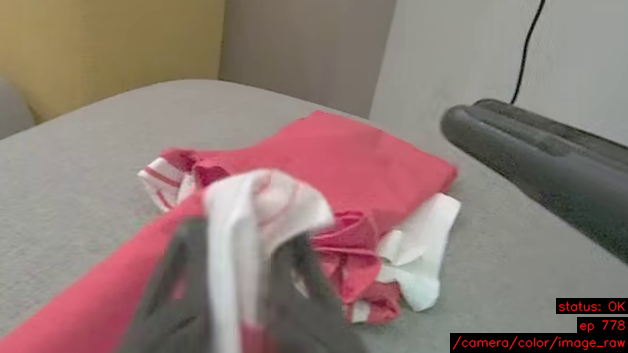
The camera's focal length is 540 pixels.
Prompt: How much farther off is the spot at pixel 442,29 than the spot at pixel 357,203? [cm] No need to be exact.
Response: Just about 68 centimetres.

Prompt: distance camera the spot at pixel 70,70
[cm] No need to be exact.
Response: The spot at pixel 70,70 sits about 63 centimetres away.

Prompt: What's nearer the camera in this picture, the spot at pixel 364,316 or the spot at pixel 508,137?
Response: It's the spot at pixel 508,137.

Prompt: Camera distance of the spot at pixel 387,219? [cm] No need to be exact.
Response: Around 33 centimetres.

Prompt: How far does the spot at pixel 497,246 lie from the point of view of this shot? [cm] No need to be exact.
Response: I'd say 38 centimetres.

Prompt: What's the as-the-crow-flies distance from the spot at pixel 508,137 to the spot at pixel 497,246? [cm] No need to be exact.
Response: ~21 centimetres

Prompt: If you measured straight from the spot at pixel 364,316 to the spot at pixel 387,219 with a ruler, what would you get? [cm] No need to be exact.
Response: The distance is about 7 centimetres.

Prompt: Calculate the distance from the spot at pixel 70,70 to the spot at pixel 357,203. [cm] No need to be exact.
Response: Estimated: 47 centimetres.

